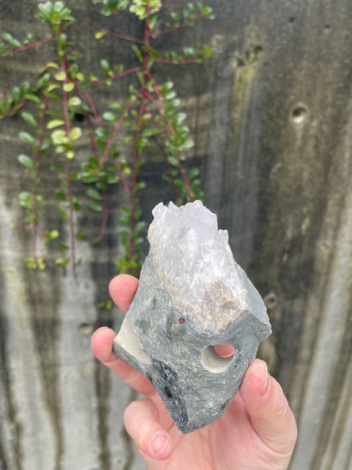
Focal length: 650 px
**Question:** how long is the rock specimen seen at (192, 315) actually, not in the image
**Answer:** It comes to about 12.0 centimeters.

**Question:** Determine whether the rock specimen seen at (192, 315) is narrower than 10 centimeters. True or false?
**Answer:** true

